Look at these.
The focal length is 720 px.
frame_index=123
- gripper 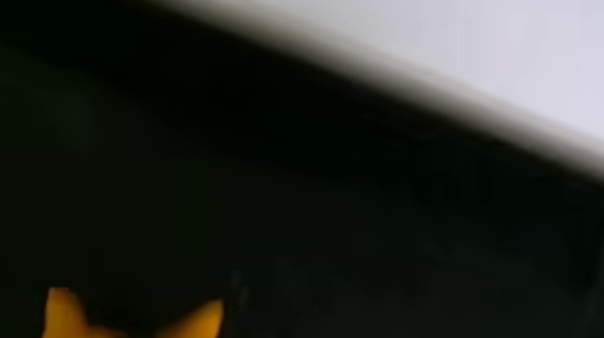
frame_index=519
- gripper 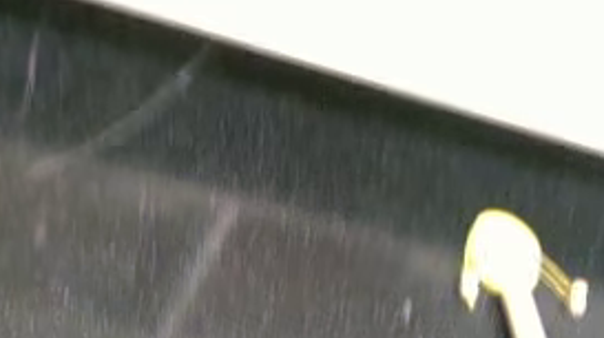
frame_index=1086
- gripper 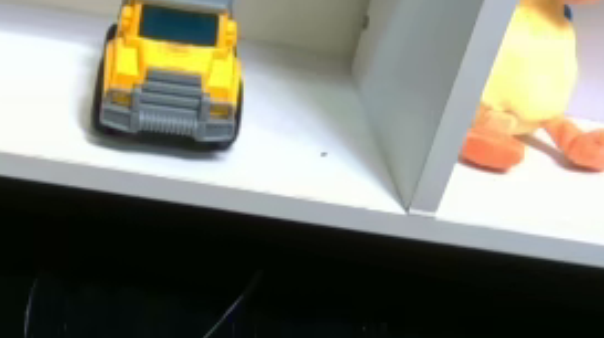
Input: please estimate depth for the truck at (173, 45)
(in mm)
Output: Approximately 313 mm
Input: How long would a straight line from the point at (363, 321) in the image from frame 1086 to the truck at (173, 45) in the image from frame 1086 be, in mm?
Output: Approximately 178 mm
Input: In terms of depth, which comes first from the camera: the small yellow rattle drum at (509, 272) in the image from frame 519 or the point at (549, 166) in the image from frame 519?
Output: The small yellow rattle drum at (509, 272) in the image from frame 519
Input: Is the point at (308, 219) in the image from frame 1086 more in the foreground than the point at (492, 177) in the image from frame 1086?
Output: Yes
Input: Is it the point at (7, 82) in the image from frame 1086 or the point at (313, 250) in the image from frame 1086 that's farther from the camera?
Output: The point at (313, 250) in the image from frame 1086
